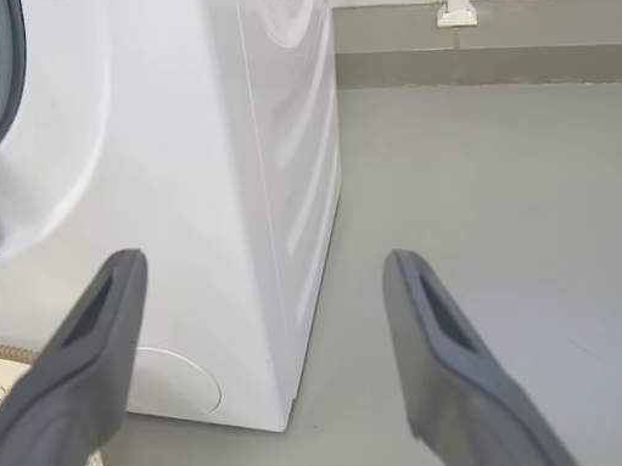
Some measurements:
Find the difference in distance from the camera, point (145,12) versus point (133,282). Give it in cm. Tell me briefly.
My estimate is 20.7 centimetres.
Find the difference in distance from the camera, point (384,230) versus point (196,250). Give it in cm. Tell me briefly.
My estimate is 37.0 centimetres.
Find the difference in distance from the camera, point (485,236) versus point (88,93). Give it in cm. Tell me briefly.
My estimate is 40.1 centimetres.
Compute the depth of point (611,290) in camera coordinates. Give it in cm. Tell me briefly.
66.8 centimetres.
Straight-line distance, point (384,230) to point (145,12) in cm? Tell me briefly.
About 51.9 centimetres.
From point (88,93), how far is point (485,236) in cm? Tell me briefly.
The distance is about 53.5 centimetres.
